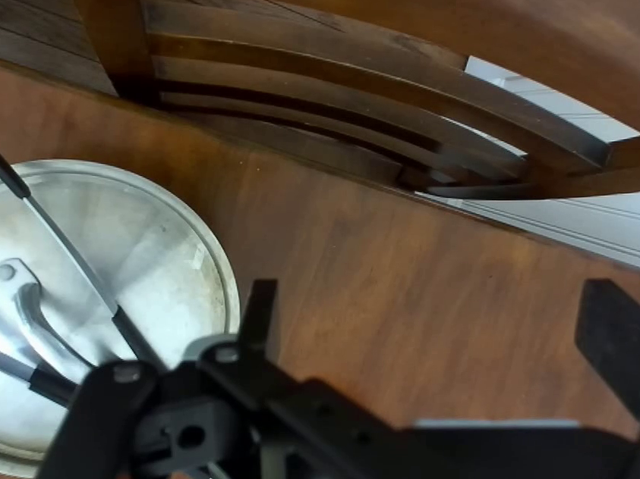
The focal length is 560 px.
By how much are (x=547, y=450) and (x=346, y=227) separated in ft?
1.171

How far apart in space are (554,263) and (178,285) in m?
0.337

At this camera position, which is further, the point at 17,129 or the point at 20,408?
the point at 17,129

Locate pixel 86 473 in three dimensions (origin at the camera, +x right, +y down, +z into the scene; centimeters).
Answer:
(-3.5, 3.5, 8.4)

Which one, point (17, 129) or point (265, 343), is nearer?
point (265, 343)

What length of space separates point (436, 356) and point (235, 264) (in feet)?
0.643

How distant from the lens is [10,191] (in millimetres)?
311

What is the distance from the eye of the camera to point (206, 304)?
34.6 cm

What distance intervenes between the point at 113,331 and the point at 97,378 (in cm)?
23.4

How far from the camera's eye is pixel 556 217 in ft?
2.274

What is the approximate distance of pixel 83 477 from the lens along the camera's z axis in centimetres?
8.3

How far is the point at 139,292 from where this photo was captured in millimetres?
332

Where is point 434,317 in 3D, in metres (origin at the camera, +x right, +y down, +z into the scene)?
(0.099, 0.067, 0.480)

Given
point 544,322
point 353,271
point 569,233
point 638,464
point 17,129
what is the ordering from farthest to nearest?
point 569,233 → point 544,322 → point 353,271 → point 17,129 → point 638,464

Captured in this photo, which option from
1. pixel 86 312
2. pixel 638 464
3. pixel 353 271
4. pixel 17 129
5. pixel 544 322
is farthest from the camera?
pixel 544 322

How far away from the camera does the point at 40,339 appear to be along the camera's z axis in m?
0.285

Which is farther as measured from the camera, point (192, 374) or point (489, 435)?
point (192, 374)

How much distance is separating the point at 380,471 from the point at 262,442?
28 millimetres

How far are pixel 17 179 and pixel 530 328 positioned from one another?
16.72 inches

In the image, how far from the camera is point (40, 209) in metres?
0.303

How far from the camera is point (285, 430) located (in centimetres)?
8.9

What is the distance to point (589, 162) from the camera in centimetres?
38.4

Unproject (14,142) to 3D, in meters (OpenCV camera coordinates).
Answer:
(-0.206, -0.066, 0.378)
